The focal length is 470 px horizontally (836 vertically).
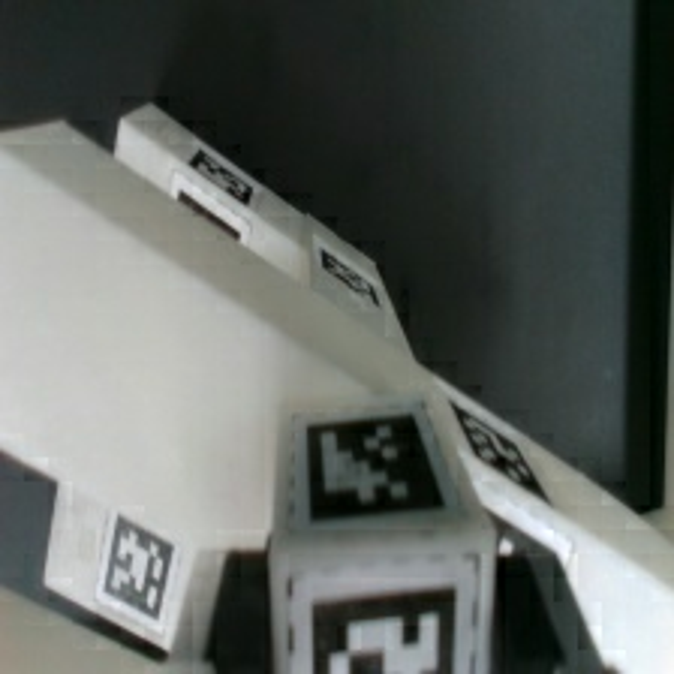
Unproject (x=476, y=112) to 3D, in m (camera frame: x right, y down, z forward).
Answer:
(0.052, -0.048, 0.184)

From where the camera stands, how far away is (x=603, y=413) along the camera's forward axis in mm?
209

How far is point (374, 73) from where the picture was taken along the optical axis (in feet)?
0.584

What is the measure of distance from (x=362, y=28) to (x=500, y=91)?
55 millimetres

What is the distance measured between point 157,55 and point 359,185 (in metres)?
0.077

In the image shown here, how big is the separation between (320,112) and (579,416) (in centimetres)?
13.3

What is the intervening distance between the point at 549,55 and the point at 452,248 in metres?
0.054

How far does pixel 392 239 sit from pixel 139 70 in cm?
9.9

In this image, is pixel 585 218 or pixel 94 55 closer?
pixel 94 55

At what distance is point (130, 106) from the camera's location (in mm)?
172

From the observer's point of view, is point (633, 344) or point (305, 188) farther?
point (633, 344)

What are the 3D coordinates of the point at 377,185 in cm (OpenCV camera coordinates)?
(1.4, -3.2, 18.4)

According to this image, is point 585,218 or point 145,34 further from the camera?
point 585,218

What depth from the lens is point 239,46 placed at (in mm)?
172

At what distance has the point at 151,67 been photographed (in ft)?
0.559

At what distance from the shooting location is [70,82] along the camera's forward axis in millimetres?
169

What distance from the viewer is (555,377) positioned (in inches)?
8.03

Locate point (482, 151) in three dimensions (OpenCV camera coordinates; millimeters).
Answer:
(55, -40, 186)

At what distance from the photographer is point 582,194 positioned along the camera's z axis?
0.633 feet

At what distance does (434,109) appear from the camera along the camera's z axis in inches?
7.17

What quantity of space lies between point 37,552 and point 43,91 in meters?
0.102
